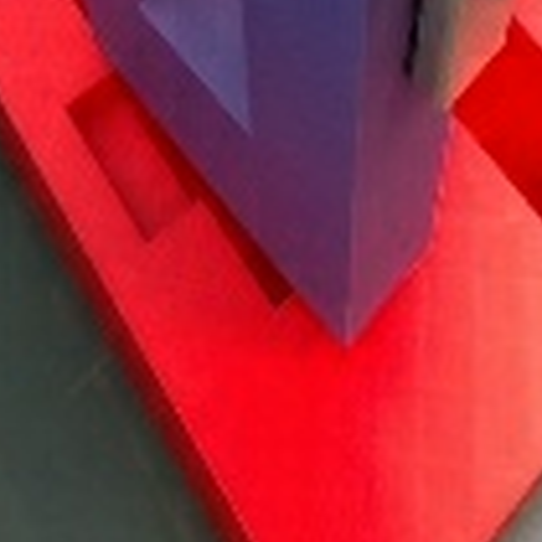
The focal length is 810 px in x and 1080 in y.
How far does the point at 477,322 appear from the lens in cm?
20.1

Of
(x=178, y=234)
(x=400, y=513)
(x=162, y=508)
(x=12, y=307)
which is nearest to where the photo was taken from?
(x=400, y=513)

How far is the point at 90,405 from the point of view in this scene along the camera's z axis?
250mm

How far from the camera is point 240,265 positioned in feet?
0.679

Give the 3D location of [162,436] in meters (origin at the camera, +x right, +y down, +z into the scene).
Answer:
(-0.030, 0.034, 0.234)

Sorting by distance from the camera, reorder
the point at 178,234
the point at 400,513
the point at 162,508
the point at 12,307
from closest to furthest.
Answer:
1. the point at 400,513
2. the point at 178,234
3. the point at 162,508
4. the point at 12,307

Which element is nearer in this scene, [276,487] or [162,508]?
[276,487]

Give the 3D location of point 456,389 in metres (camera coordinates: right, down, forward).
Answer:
(0.045, 0.021, 0.195)

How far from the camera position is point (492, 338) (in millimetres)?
200

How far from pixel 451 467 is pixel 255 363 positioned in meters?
0.049

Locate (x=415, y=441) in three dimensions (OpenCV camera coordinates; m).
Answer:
(0.034, 0.029, 0.191)

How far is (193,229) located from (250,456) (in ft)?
0.154

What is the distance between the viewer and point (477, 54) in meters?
0.129

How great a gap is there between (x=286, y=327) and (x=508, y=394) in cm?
5.5

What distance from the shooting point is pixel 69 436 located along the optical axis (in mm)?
246

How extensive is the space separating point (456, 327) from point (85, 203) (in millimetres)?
98

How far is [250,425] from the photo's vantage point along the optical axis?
19.3 cm

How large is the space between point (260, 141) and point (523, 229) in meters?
0.081

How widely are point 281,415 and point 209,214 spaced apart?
0.147 feet

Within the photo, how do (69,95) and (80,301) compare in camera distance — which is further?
(80,301)

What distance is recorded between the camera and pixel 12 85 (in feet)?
0.742

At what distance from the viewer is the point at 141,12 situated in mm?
191

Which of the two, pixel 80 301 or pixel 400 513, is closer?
pixel 400 513
